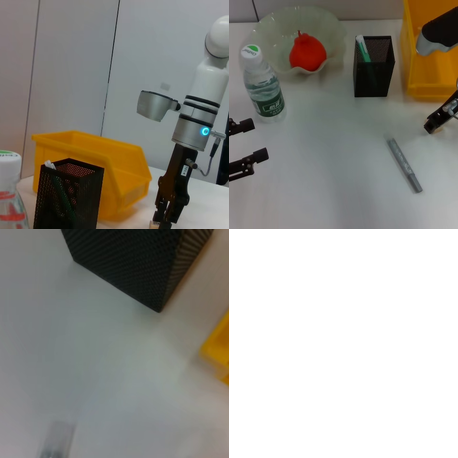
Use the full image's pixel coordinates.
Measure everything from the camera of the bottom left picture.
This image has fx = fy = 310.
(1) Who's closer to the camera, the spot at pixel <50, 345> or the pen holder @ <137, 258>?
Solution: The pen holder @ <137, 258>
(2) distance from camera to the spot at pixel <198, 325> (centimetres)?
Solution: Roughly 20.4 cm
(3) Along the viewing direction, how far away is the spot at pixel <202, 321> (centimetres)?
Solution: Roughly 20.4 cm
